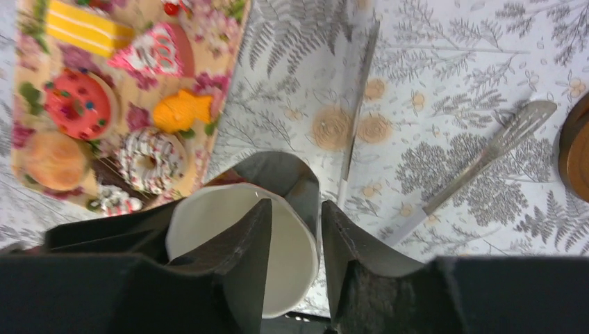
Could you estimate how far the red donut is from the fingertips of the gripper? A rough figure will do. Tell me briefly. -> Approximately 269 mm.
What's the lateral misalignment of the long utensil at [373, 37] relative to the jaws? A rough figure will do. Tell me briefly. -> About 72 mm right, I think.
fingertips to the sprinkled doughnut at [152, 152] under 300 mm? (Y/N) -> Y.
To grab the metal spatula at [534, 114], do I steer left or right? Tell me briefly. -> Right, that's it.
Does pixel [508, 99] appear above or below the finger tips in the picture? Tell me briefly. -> In the picture, pixel [508, 99] is above the finger tips.
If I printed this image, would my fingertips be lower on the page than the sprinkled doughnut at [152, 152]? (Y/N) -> Y.
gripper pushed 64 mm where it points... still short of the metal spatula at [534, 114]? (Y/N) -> Y.
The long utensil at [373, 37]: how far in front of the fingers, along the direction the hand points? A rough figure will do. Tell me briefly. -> Still 194 mm.
